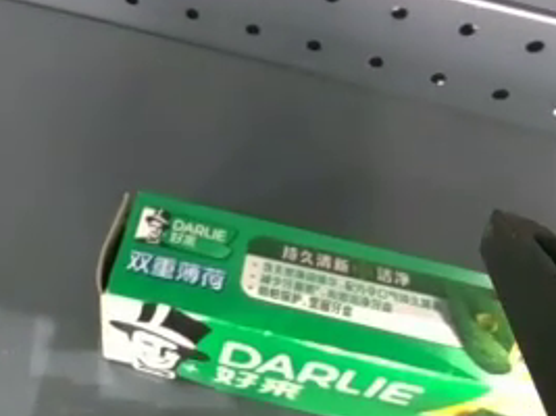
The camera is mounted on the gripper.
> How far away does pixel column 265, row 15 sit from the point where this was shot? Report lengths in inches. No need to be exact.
10 inches.
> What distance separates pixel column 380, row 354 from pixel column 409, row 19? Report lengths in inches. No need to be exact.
5 inches.
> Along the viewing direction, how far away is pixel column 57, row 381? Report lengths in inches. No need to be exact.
8 inches.
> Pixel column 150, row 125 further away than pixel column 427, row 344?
Yes.
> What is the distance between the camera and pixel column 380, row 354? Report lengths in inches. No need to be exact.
7 inches.
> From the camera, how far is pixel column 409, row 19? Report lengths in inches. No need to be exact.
10 inches.
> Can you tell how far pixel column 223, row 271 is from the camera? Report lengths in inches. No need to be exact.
7 inches.
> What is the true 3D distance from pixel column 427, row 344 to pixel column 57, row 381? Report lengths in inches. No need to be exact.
4 inches.
